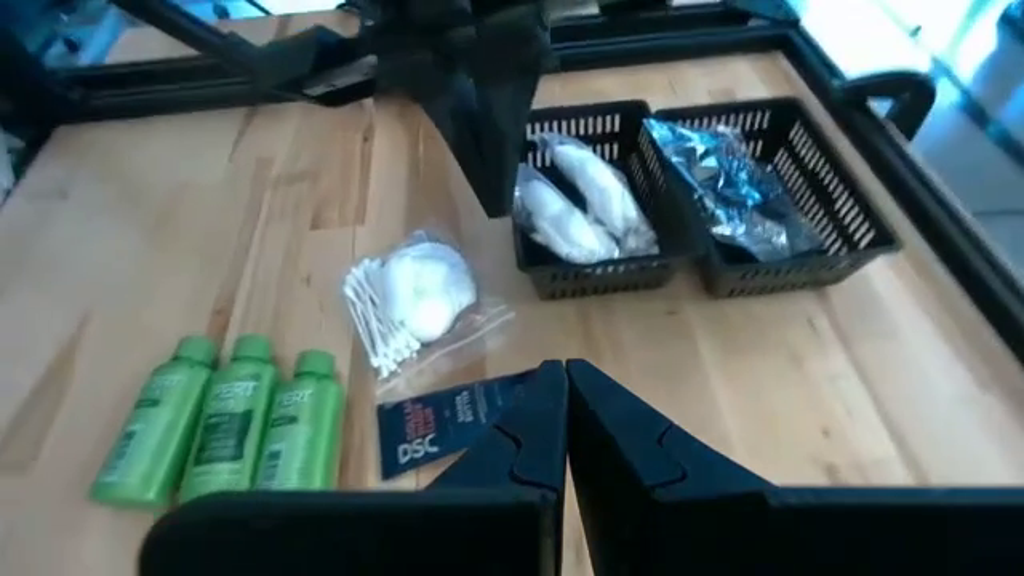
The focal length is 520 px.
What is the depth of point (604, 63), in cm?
51.3
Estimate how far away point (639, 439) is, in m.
0.07
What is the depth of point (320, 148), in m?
0.47
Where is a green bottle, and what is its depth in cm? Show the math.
Location: (140, 472)
Opposite edges: (125, 504), (209, 341)
Apparent size = sqrt((209 - 125)^2 + (504 - 341)^2) = 183 px
Physical size: about 9.8 cm
Distance from the camera = focal length * physical size / apparent size = 520 * 9.8 / 183 = 27.8 cm
